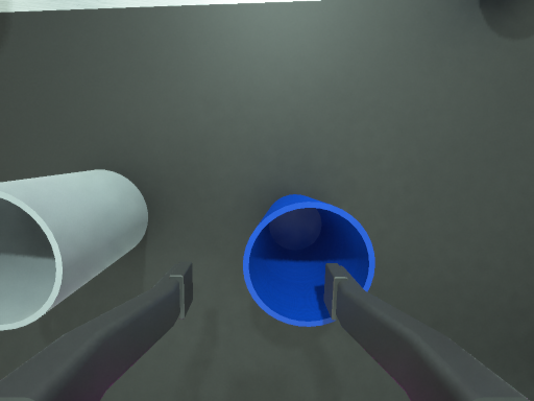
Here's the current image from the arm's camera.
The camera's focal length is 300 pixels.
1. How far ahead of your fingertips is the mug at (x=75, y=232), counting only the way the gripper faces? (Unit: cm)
0.7 cm
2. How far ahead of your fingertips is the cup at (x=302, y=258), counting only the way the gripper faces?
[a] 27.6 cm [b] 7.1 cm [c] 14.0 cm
[b] 7.1 cm
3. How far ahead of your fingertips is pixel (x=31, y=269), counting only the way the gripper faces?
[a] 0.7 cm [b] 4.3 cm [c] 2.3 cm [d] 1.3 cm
[b] 4.3 cm
